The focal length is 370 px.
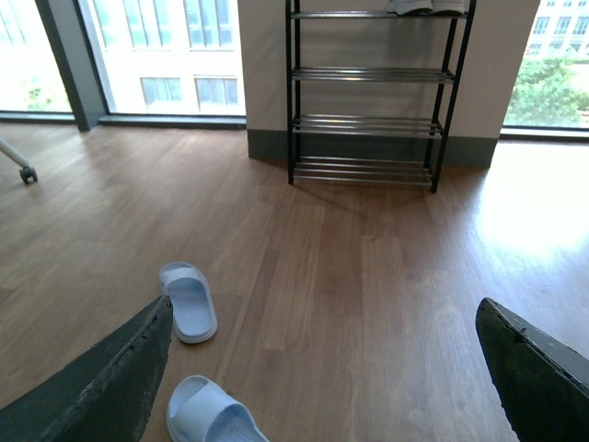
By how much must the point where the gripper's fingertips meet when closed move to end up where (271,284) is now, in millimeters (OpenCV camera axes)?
(-64, 116, 762)

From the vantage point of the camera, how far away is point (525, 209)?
3.870 feet

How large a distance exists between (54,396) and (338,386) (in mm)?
645

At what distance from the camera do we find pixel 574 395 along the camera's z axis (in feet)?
0.226

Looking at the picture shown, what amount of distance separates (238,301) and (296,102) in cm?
87.2

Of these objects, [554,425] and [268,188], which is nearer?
[554,425]

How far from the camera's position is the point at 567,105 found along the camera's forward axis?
5.331ft

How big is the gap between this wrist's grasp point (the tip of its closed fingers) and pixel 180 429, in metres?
0.572

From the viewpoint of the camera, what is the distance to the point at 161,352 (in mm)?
90

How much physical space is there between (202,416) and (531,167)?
153.6cm

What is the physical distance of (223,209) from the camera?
114.7 centimetres

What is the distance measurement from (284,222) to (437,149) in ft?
2.471

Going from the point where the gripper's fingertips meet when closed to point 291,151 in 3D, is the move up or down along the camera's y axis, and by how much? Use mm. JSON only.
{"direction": "up", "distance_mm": 288}

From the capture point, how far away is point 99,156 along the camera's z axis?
4.901 ft

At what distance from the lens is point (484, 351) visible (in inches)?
3.78

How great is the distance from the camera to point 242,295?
2.729 ft

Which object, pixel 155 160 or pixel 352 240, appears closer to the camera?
pixel 352 240

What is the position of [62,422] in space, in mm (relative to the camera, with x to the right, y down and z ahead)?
(-37, 32, 58)

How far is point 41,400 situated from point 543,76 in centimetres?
200.5

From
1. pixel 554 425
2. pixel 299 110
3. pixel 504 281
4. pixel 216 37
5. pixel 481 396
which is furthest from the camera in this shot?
pixel 216 37

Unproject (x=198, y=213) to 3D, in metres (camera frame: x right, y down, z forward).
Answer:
(-0.297, -0.037, 1.129)

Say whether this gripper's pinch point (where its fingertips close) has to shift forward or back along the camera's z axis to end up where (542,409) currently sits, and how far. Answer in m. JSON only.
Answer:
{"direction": "back", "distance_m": 0.024}

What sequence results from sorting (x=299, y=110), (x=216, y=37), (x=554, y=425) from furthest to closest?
(x=216, y=37), (x=299, y=110), (x=554, y=425)

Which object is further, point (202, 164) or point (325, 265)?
point (202, 164)

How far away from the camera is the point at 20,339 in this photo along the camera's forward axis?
723 millimetres

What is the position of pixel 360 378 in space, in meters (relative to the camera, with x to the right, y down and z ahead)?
(0.118, 0.276, 0.656)

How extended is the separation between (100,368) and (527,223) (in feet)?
4.198
